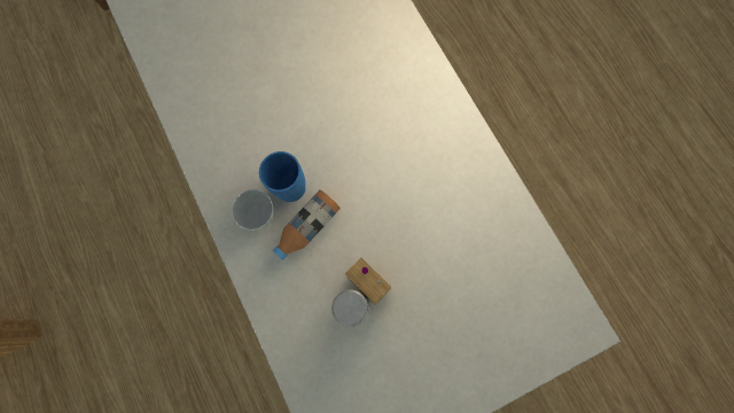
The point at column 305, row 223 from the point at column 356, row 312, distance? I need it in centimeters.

22

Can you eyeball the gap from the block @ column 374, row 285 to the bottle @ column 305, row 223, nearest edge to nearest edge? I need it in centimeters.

10

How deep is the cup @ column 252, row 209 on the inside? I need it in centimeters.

6

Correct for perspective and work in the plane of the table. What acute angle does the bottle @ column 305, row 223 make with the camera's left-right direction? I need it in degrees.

48

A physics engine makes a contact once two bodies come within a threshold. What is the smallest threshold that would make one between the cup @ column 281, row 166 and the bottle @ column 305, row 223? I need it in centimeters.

2

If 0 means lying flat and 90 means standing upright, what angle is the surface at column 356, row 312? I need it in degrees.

1

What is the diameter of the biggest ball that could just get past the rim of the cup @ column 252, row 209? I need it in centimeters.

8

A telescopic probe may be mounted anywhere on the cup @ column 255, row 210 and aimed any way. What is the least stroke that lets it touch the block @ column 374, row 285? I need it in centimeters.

19

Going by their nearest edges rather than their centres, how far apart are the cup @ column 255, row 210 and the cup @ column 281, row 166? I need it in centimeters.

1

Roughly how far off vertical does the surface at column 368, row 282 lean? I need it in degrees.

90

